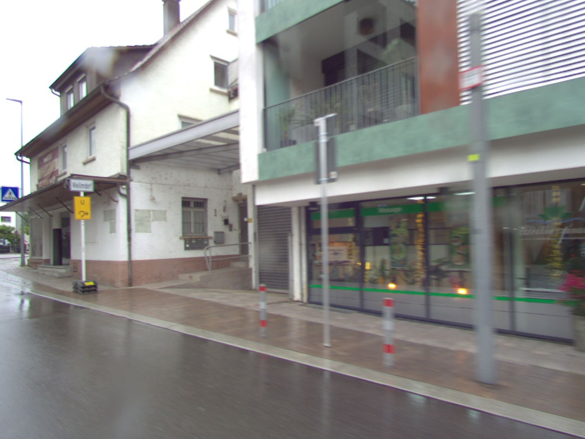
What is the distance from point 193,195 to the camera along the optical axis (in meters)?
14.2

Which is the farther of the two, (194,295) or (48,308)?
(48,308)

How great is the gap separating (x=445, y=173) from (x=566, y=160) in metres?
1.58

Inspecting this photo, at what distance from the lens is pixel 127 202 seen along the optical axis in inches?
497

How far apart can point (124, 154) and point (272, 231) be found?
503cm

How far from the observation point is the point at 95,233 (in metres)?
14.1

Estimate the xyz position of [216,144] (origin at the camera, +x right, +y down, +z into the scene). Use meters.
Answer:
(-2.16, -2.05, 11.89)

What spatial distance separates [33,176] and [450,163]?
20893mm

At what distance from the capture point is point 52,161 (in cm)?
1819

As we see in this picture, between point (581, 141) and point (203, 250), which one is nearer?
point (581, 141)

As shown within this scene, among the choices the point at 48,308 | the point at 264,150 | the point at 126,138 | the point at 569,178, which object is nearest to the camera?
the point at 569,178

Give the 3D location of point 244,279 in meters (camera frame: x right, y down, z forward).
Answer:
(-1.59, 1.96, 13.98)

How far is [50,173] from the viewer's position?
18.4 metres

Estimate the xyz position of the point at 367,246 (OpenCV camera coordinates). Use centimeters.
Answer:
(207, 73, 1149)

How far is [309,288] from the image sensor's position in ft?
32.2

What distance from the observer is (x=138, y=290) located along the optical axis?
12547mm

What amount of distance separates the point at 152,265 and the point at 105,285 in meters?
1.53

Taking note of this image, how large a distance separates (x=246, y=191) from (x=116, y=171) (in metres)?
4.18

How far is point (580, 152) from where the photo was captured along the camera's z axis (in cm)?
509

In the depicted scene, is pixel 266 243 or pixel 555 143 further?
pixel 266 243

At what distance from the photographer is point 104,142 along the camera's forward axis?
13744 millimetres

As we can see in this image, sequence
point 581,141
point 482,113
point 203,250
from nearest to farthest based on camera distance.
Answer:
point 482,113 → point 581,141 → point 203,250

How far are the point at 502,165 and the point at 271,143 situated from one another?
15.6ft
